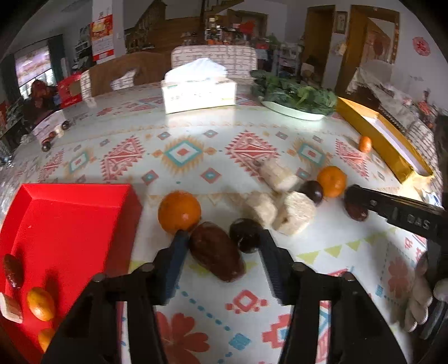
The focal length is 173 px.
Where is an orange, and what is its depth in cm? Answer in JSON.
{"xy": [179, 211], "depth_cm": 11.9}
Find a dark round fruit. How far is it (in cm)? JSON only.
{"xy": [247, 234], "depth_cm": 11.9}
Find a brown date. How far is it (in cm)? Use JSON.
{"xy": [217, 252], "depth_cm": 10.7}
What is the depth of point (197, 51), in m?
0.59
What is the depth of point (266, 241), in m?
0.10
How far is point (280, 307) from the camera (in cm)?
10.3
